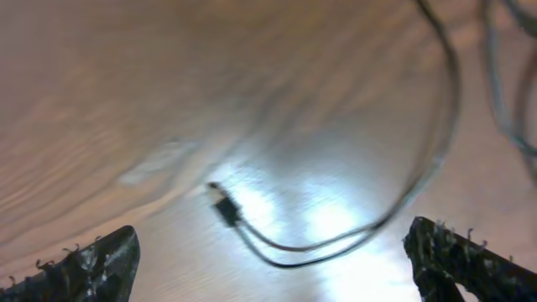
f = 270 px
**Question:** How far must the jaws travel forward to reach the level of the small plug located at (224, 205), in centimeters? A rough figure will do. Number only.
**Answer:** 14

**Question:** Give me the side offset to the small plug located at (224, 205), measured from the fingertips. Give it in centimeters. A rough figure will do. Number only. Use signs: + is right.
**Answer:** -4

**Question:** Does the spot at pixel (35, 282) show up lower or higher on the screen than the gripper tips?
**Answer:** lower

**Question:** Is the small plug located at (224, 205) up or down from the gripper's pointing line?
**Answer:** down

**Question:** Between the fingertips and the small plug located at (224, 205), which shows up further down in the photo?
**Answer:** the fingertips

